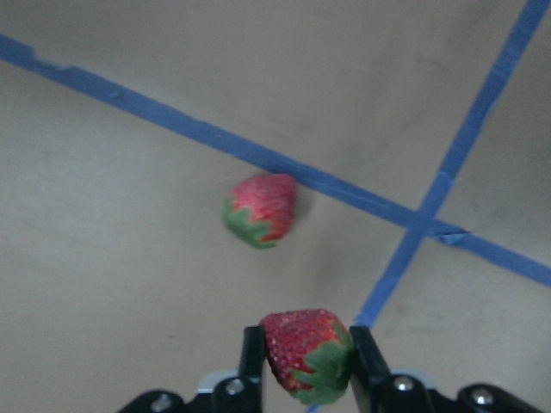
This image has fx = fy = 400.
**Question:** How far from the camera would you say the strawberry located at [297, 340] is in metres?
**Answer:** 0.149 m

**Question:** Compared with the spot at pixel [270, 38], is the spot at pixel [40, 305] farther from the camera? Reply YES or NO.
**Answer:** YES

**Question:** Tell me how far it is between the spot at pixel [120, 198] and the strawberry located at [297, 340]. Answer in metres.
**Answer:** 0.104 m

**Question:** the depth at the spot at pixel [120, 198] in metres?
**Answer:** 0.187 m

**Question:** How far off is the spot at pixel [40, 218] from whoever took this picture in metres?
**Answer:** 0.188 m

